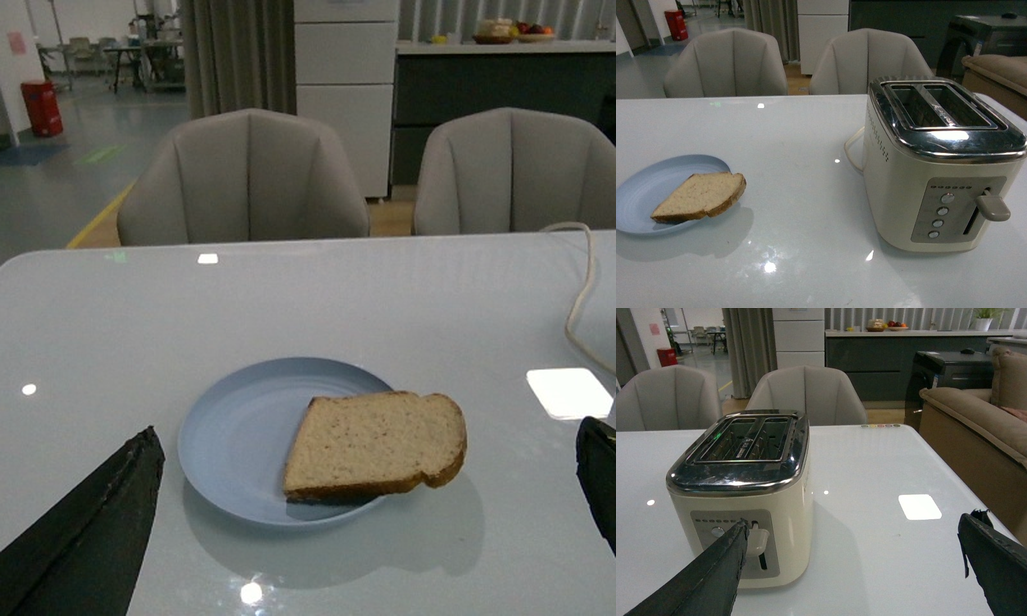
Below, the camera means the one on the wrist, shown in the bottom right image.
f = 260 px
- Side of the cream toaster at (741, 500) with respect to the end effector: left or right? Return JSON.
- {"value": "left"}
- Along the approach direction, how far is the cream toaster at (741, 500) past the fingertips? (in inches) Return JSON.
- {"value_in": 4.9}
